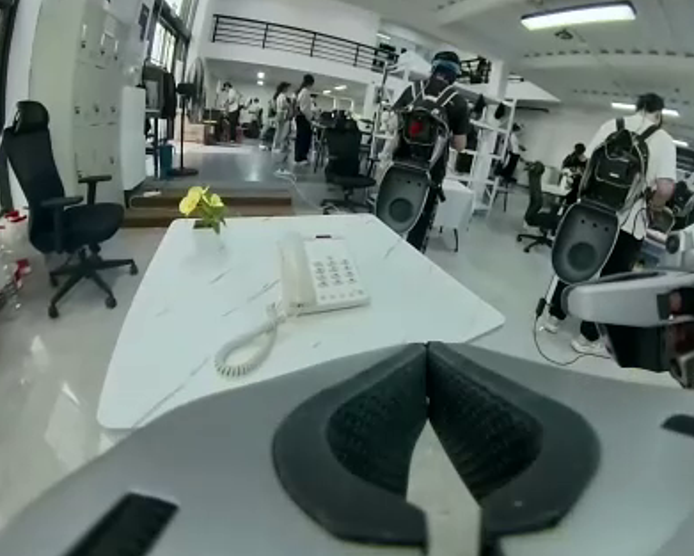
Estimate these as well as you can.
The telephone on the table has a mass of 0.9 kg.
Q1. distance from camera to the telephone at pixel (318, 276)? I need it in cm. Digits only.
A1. 57

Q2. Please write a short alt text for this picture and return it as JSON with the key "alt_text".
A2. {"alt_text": "Gripper view of a white table with a corded phone and a yellow flower, with people in a bright workspace behind"}

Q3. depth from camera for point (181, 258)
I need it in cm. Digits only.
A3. 66

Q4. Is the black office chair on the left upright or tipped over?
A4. Upright

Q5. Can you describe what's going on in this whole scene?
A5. A gripper is in the foreground, facing a white table that holds a corded telephone and a small pot with a yellow flower. Behind it is a large, bright indoor workspace with office chairs, shelves and lockers. Several people are standing around, including two wearing backpacks with their backs to the camera.

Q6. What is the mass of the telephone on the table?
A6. The telephone has a mass of 0.9 kg.

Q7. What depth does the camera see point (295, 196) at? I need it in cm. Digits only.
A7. 342

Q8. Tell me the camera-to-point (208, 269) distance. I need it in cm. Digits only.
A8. 63

